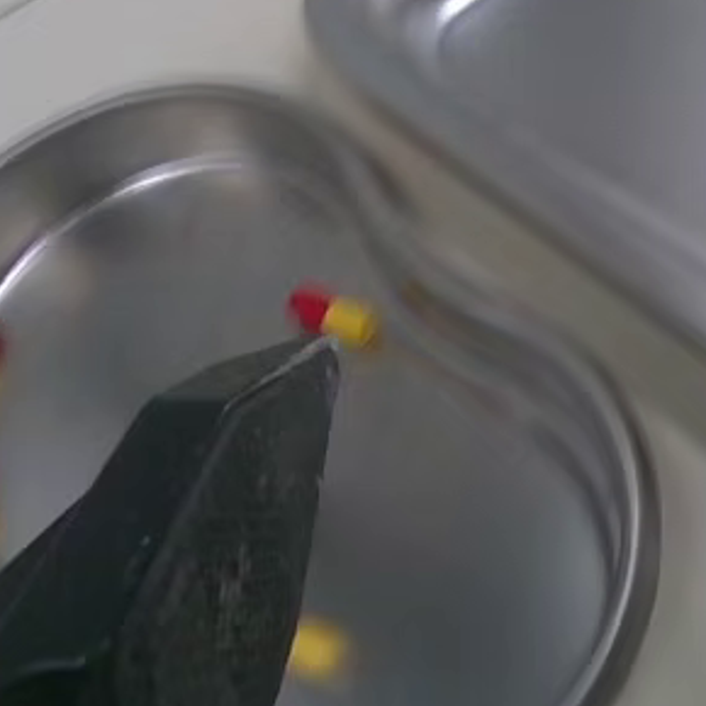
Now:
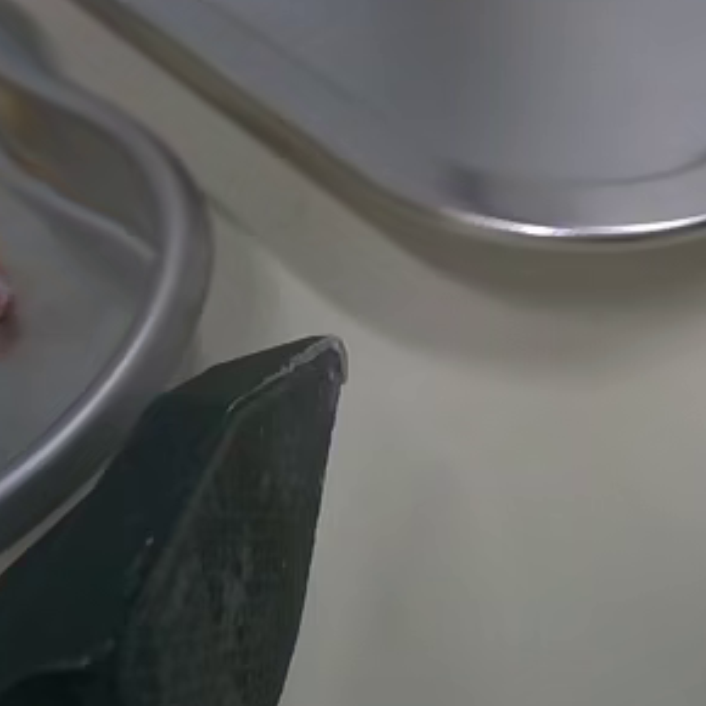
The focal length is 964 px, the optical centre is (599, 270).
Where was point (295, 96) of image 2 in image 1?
[678, 298]
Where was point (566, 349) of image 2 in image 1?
out of view
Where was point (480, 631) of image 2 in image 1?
out of view
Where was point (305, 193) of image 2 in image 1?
[668, 350]
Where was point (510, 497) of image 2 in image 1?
out of view
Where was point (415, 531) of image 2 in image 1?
out of view
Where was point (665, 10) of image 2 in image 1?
out of view
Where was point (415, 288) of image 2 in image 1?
out of view
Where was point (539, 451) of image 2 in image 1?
out of view
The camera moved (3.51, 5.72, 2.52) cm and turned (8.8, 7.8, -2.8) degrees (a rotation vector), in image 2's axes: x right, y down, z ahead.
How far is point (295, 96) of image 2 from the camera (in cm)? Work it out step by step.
In image 1: (678, 298)
Lens distortion: small
Corrected for the turn = (678, 298) rotated by (-8.8, -7.8, 2.8) degrees = (541, 449)
Parallax in y = 449 - 96 = 353 px
Pixels from centre = 449 - 270 = 179 px
Depth = (focal length · move down - pixels from centre · move ahead) / parallax = (964 · 5.72 - 179 · 2.52) / 353 = (5514.08 - 451.08) / 353 = 5063 / 353 = 14.3 cm
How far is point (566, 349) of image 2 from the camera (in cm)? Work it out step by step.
In image 1: out of view, so can't triangulate
Estimated depth ≈ 13.9 cm
